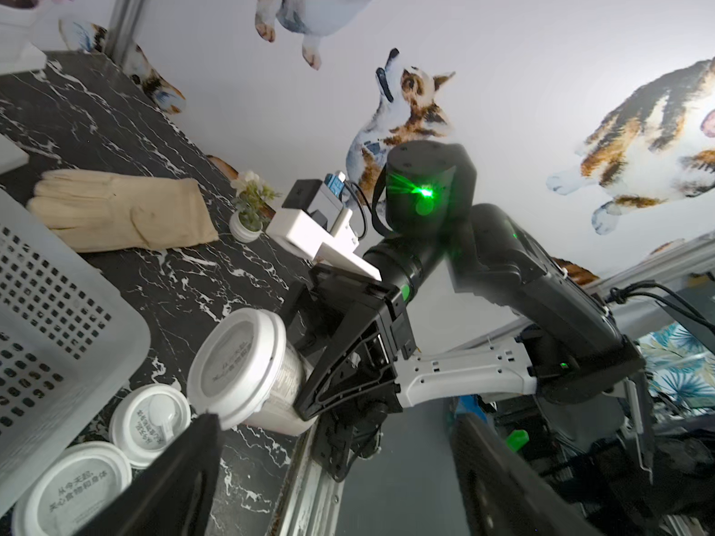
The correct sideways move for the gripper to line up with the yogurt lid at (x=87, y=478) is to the left.
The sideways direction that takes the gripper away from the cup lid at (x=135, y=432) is right.
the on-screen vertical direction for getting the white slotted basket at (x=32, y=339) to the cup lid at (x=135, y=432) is down
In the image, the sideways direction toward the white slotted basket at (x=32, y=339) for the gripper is left.
